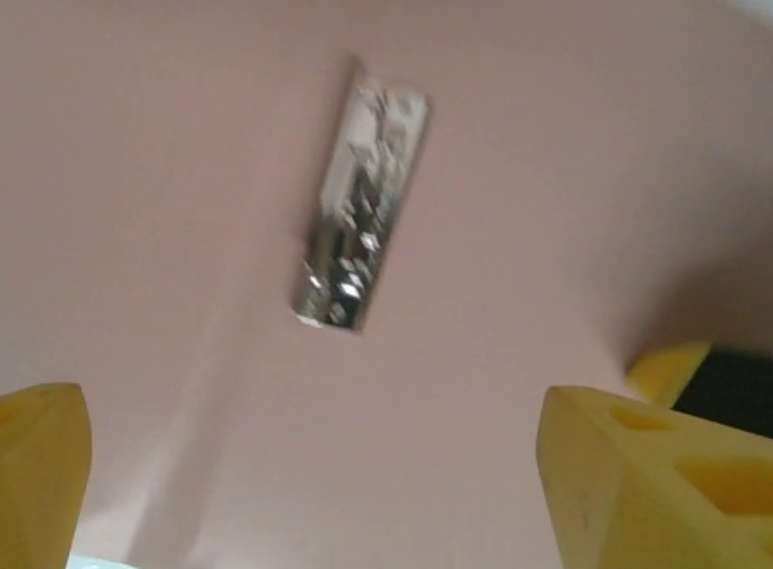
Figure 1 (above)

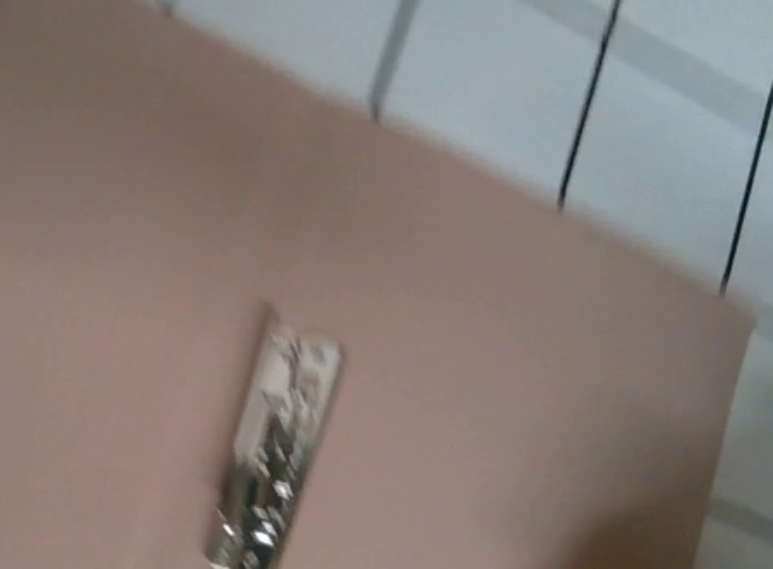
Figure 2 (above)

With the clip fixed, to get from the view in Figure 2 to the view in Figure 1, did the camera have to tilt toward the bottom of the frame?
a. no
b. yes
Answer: b.
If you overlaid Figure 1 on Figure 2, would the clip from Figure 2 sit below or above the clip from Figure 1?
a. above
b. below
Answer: b.
